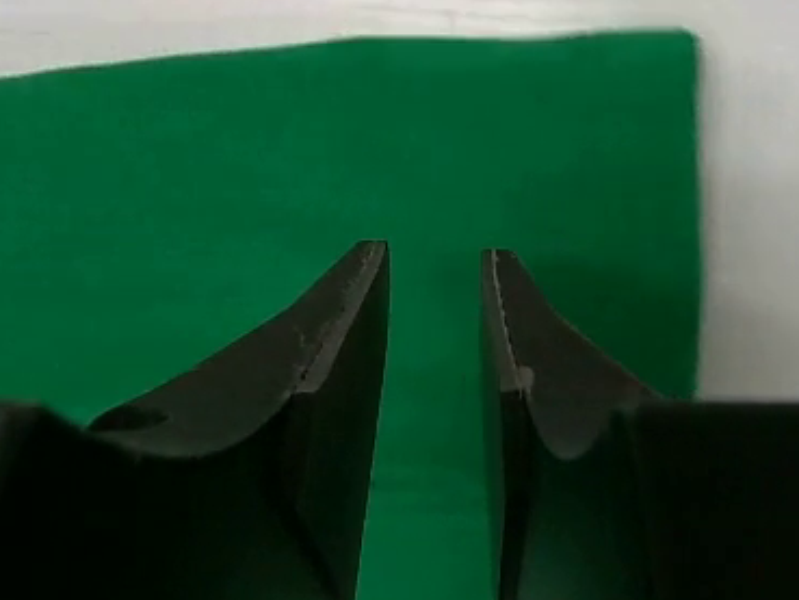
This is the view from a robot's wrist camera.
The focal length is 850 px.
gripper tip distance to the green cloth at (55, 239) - 0.141 meters
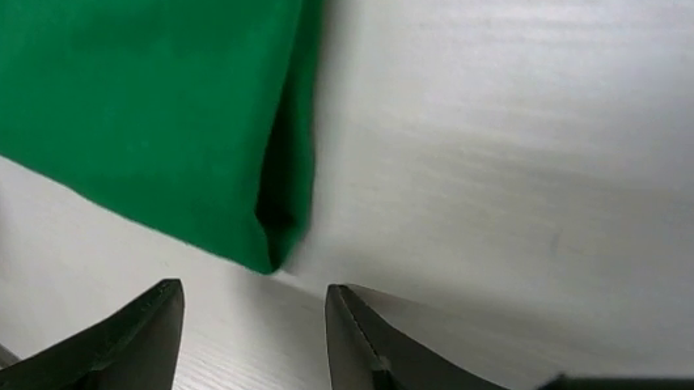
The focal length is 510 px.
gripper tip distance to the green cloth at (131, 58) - 0.081 meters
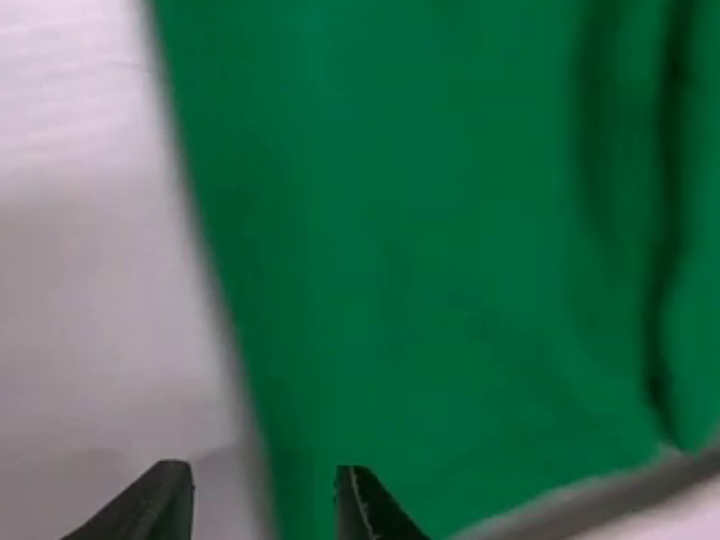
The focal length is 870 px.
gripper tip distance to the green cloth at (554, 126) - 0.100 meters
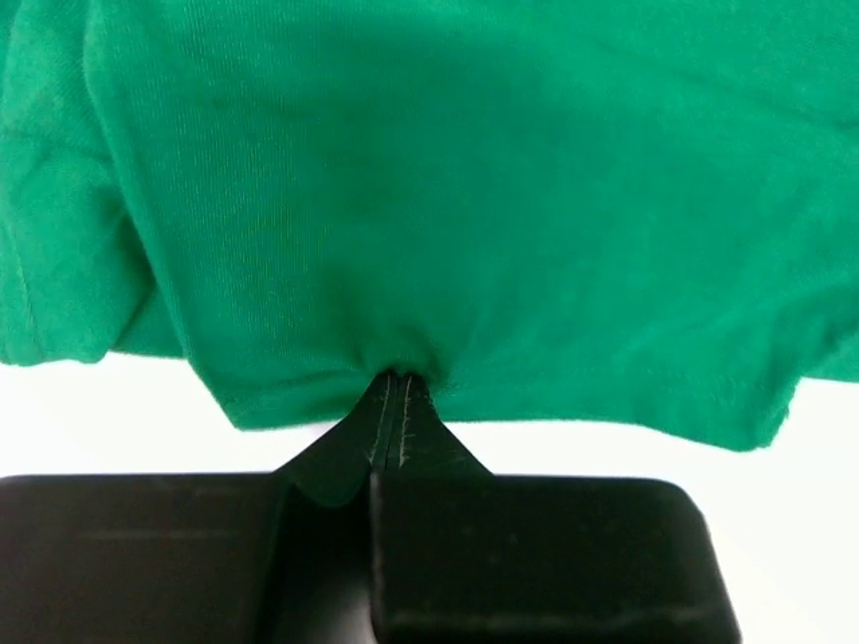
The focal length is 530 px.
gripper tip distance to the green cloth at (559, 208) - 0.065 meters
